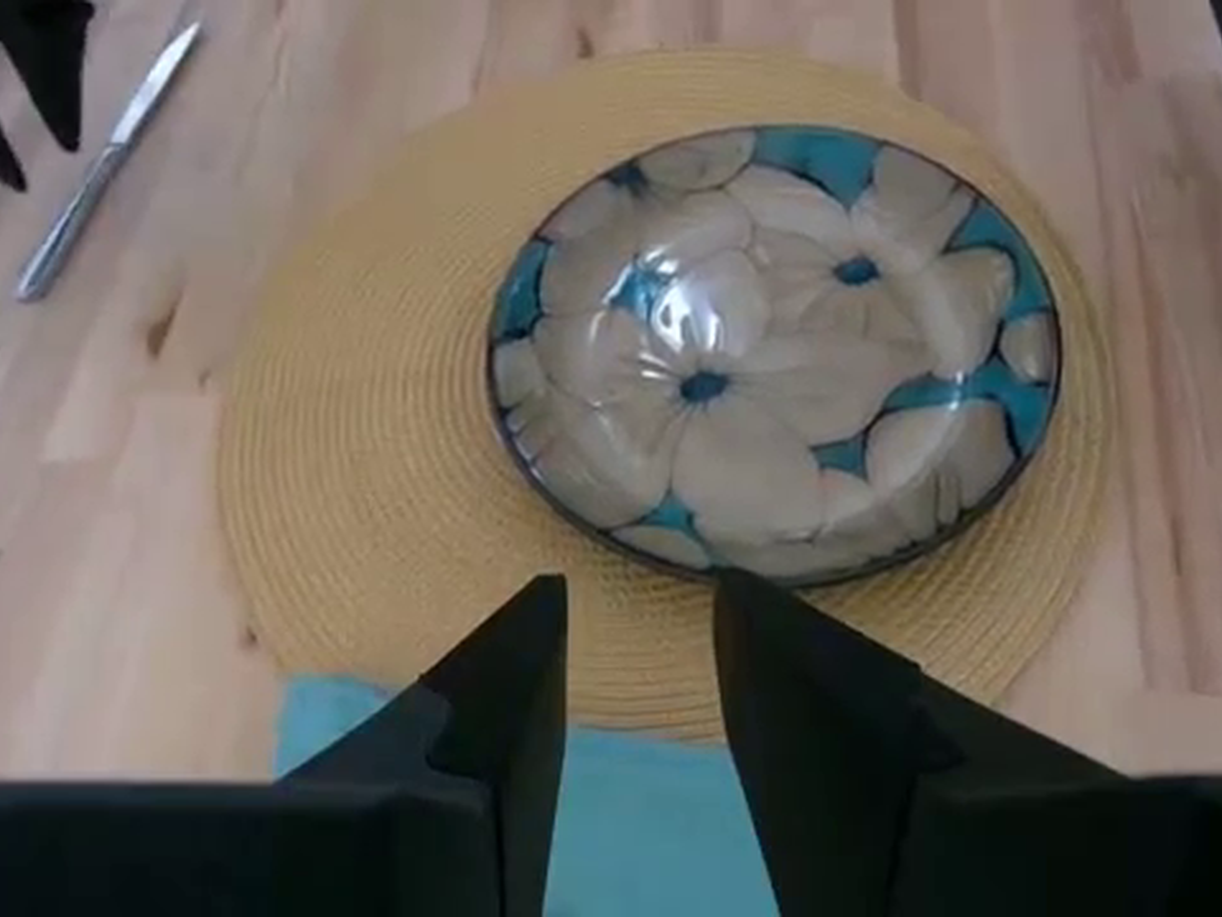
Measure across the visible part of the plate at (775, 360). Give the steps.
True span: about 21.2 cm
Edges: (493, 320), (1057, 384)
Span in pixels = sqrt((1057 - 493)^2 + (384 - 320)^2) = 568 px
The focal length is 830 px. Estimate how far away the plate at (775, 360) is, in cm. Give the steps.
Distance = focal length * true span / span in pixels = 830 * 21.2 / 568 = 31.0 cm
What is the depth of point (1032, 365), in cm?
29.4
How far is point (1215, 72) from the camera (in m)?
0.374
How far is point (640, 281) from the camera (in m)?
0.358
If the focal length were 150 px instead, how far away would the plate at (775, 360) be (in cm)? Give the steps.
Distance = focal length * true span / span in pixels = 150 * 21.2 / 568 = 5.6 cm
